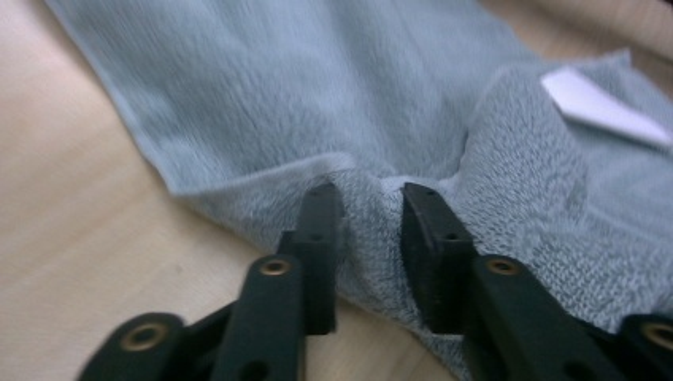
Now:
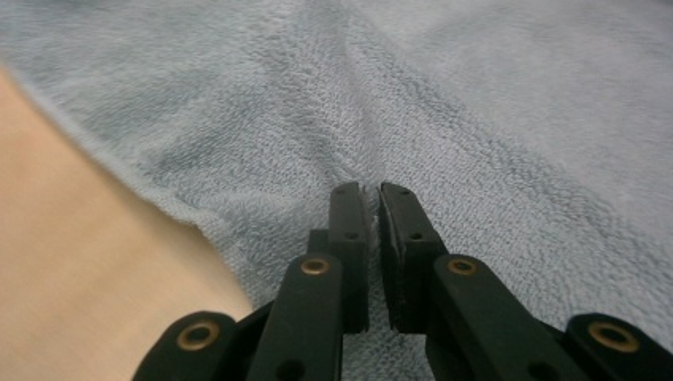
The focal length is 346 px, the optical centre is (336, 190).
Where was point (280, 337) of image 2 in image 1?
on the gripper
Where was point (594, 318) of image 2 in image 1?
on the gripper
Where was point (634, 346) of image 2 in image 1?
on the gripper
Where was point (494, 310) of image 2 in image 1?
on the gripper
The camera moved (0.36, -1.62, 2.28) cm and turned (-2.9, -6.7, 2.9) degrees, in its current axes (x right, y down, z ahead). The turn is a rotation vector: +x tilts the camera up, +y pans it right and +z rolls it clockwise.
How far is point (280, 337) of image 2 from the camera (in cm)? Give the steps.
Same point in image 1: it moves with the camera, so can't triangulate
Depth ≈ 5.5 cm
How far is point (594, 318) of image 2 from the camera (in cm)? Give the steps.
Same point in image 1: it moves with the camera, so can't triangulate
Depth ≈ 6.2 cm
